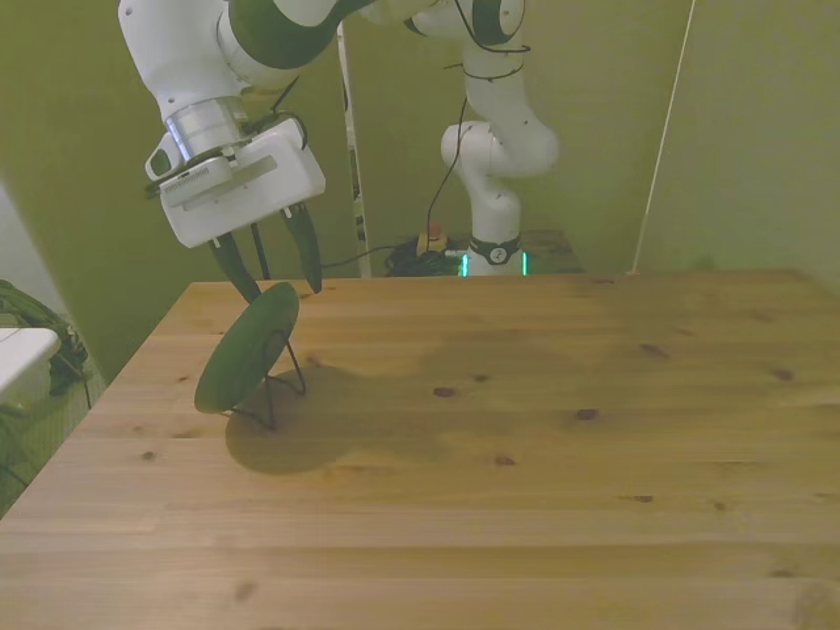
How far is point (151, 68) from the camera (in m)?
0.506
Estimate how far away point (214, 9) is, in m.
0.547
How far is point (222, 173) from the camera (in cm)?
55.7
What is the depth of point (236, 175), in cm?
55.2
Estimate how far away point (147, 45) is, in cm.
49.8
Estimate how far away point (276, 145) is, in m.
0.521
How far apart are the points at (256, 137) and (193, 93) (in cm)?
7.2
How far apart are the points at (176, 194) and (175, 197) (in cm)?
0.3
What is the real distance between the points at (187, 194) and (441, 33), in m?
0.503
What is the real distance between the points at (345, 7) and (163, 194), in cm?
28.8
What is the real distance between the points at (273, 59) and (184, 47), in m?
0.088
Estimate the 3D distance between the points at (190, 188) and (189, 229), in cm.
4.8
